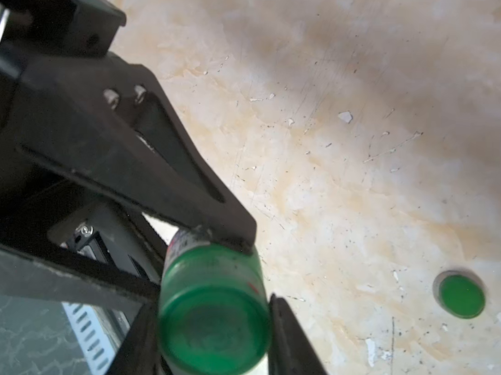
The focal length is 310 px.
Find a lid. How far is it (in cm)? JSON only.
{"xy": [210, 321], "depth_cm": 8.6}
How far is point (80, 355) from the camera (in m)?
0.371
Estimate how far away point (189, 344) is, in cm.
8.8
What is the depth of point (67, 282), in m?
0.098
